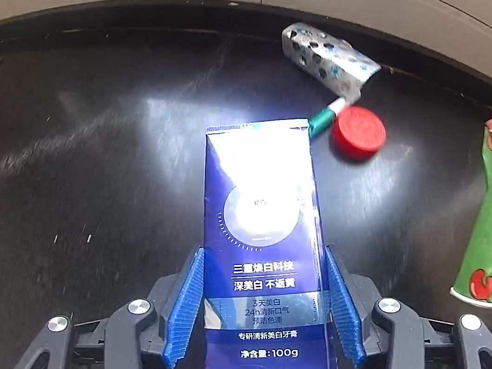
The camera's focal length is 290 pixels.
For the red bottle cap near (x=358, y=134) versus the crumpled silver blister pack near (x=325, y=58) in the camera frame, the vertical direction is down.
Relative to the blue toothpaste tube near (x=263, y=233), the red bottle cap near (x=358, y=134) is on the right in the image.
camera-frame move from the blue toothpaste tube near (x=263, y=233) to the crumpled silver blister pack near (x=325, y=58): 69mm right, 154mm up and 159mm forward
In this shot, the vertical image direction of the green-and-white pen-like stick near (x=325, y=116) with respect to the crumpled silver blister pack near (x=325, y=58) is down.
